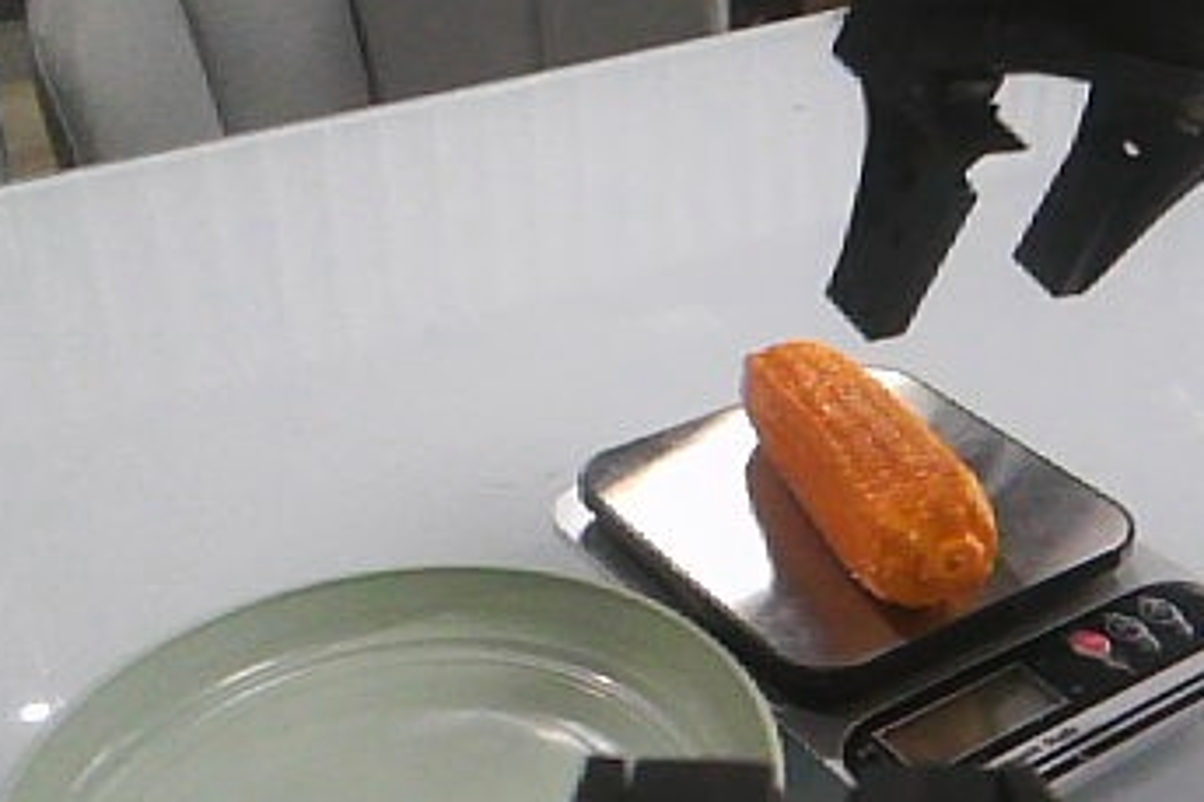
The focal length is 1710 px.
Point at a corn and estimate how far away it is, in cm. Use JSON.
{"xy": [897, 506], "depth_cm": 47.8}
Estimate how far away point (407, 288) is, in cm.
76.1
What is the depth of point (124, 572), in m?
0.574
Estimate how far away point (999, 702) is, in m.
0.483
